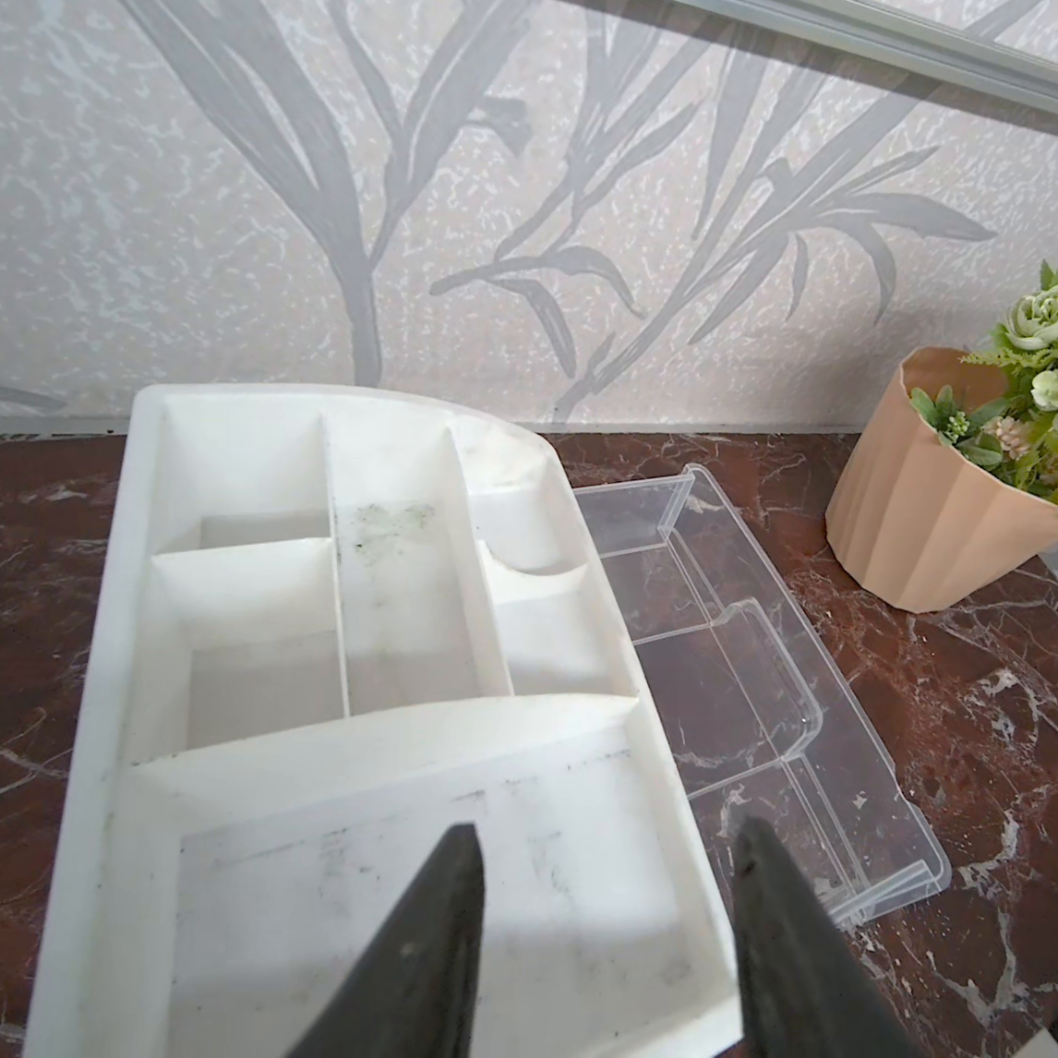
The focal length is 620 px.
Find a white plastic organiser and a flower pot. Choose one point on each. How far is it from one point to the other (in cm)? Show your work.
White plastic organiser: pixel (366, 671), depth ≈ 24.3 cm
Flower pot: pixel (933, 529), depth ≈ 54.5 cm
Difference across the image ≈ 38.3 cm
Depth difference = 54.5 - 24.3 = 30.2 cm
Distance = sqrt(difference across the image^2 + depth difference^2) = sqrt(38.3^2 + 30.2^2) = 48.8 cm
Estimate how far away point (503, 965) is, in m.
0.196
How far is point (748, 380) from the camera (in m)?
0.753
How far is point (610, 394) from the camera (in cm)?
70.6
